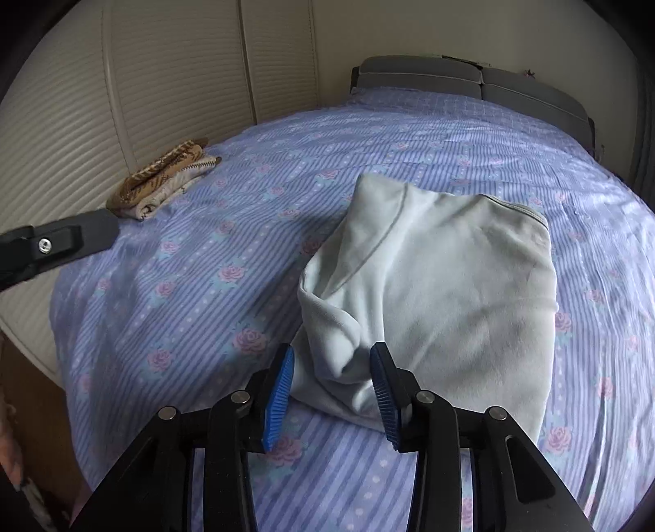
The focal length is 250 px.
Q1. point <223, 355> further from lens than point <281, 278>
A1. no

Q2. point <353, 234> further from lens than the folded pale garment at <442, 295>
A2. yes

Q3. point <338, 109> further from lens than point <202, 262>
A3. yes

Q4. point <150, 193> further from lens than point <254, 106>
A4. no

